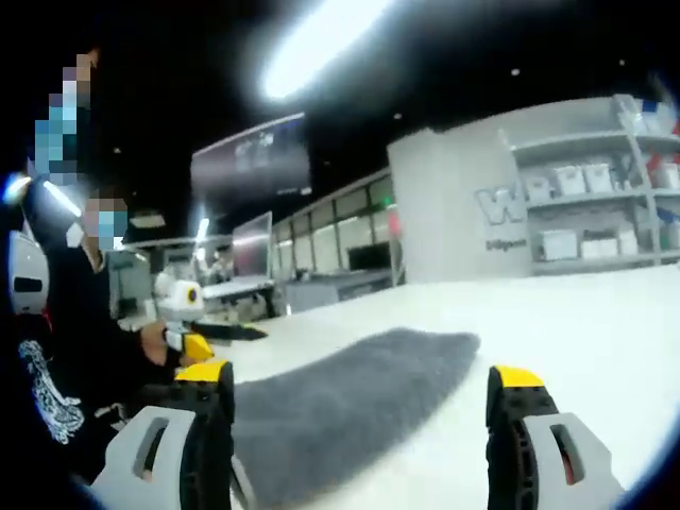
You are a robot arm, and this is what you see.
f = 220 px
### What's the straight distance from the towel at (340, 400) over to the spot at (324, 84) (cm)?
I get 263 centimeters.

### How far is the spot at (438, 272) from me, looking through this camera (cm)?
It's roughly 279 centimeters from the lens.

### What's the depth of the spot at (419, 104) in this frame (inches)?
Around 88 inches.

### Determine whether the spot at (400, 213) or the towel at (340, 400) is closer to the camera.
Pretty sure it's the towel at (340, 400).

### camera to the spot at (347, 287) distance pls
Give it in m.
2.50 meters, roughly.

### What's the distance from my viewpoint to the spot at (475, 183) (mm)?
About 2402 millimeters from the camera.

